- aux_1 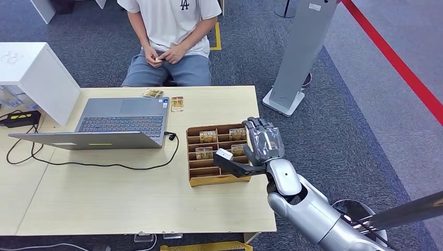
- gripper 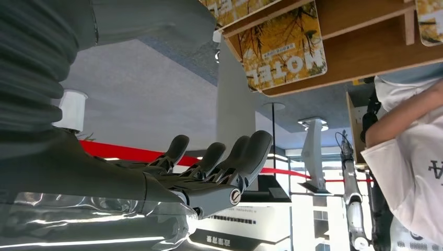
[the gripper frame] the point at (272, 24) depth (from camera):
14.5 cm
